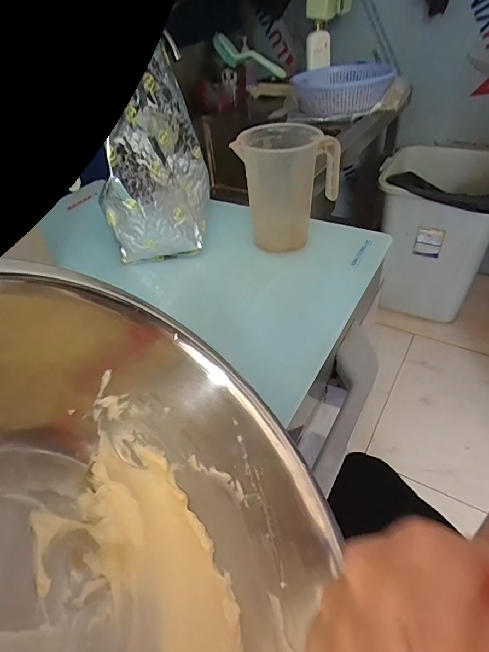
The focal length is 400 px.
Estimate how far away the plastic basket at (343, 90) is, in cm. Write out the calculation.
Edge pixels: (290, 84), (396, 70)
Real size parallel to the image plane ≈ 31.7 cm
Size in the image = √((396 - 290)² + (84 - 70)²) = 107 px
Distance = focal length · real size / size in the image = 400 · 31.7 / 107 = 118.5 cm
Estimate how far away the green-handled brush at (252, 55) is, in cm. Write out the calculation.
Edge pixels: (212, 40), (285, 79)
Real size parallel to the image plane ≈ 26.5 cm
Size in the image = √((285 - 212)² + (79 - 40)²) = 83 px
Distance = focal length · real size / size in the image = 400 · 26.5 / 83 = 127.7 cm
